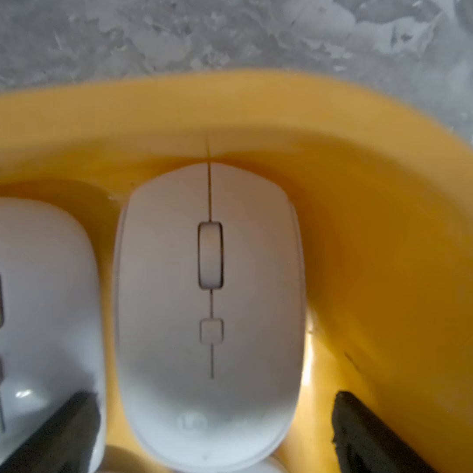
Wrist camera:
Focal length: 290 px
The distance from the fingertips to the white mouse seen at x=222, y=426 is 0.6 inches.
